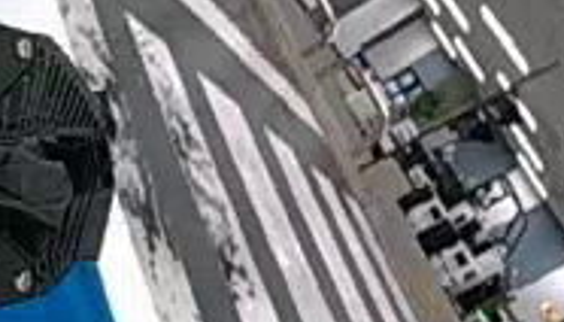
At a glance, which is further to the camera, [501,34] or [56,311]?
[501,34]

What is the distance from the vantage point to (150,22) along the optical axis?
3.695 metres

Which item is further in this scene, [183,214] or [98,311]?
[183,214]

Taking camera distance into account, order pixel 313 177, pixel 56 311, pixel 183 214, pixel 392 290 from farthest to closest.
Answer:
pixel 392 290, pixel 313 177, pixel 183 214, pixel 56 311

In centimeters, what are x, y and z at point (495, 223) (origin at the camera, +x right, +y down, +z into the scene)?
(290.6, 84.3, 881.2)

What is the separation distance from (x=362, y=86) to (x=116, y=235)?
7.513 metres

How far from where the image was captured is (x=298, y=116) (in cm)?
630.6

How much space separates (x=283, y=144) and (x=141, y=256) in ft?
9.803

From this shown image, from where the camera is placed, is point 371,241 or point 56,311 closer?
point 56,311

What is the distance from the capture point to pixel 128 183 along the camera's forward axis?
2.395 meters

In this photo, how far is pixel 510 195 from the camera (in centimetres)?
872.0

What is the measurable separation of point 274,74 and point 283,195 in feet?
7.799

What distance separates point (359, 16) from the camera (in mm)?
7788

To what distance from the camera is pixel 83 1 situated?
2.948 meters

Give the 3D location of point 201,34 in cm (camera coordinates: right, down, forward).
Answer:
(-55.1, -87.5, 460.2)

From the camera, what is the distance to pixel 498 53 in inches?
292.51

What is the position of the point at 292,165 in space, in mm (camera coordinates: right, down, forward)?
(87, 34, 5001)

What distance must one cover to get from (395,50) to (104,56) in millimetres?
5507

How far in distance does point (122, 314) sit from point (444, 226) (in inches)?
343.64

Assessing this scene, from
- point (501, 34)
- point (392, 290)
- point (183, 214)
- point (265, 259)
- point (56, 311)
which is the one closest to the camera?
point (56, 311)

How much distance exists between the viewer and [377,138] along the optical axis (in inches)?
304.39

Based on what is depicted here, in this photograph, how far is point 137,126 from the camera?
2.743 meters

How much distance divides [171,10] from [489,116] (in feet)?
12.832
